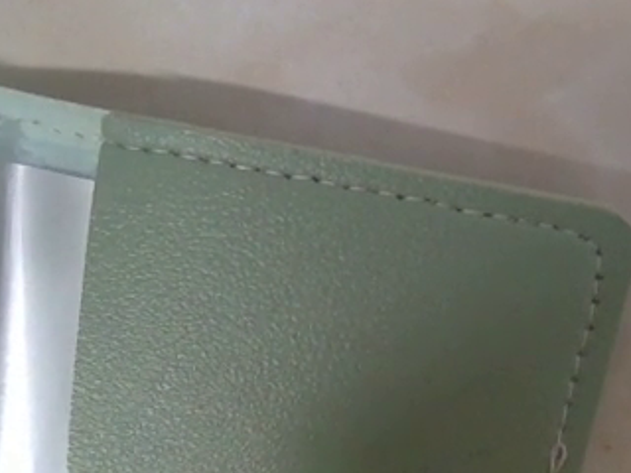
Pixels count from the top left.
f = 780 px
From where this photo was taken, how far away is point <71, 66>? About 9.8 cm
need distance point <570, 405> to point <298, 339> About 3.2 cm
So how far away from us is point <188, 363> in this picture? About 9.1 cm
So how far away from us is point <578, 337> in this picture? About 8.2 cm
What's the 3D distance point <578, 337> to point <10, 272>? About 6.6 cm
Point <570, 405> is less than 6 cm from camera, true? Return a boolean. False
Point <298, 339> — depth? About 8.8 cm
